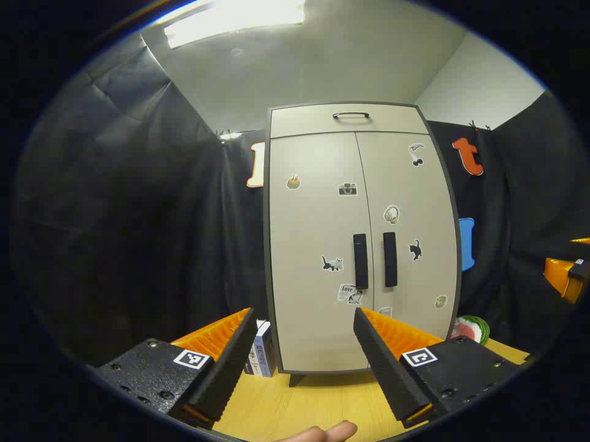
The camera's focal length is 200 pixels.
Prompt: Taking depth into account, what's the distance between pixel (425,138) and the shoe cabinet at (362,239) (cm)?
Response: 43.4cm

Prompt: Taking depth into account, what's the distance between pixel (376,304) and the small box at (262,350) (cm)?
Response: 40.4cm

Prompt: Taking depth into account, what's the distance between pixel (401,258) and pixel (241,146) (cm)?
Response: 110.3cm

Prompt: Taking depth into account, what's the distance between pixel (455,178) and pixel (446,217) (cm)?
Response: 57.7cm

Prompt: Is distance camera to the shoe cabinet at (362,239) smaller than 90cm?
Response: yes

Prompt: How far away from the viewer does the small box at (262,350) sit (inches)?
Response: 19.6in

